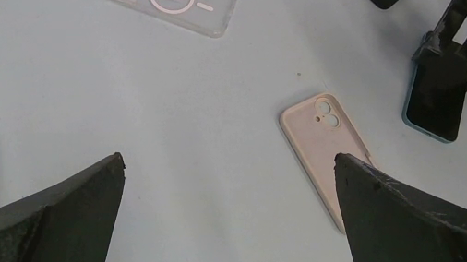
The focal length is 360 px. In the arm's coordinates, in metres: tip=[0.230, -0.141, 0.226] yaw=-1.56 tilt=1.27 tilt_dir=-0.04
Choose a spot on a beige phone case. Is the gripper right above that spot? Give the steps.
Beige phone case: pixel (319, 131)
Where the gripper would land: (188, 222)
Gap right in the picture ~ 0.143 m
Gap up in the picture ~ 0.102 m
Picture right, in the arm's axes = (cos(yaw), sin(yaw)) = (cos(-1.56), sin(-1.56)) = (0.011, -1.000)
Picture up, in the arm's axes = (-sin(yaw), cos(yaw)) = (1.000, 0.011)
Move = gap right * picture right + gap up * picture up = 0.143 * (0.011, -1.000) + 0.102 * (1.000, 0.011) = (0.104, -0.142) m
Goal = tip + move = (0.230, -0.141) + (0.104, -0.142) = (0.334, -0.283) m
Length of the move = sqrt(0.104**2 + (-0.142)**2) = 0.176 m
Lined up (within 0.02 m)? 0.176 >= 0.02, so no
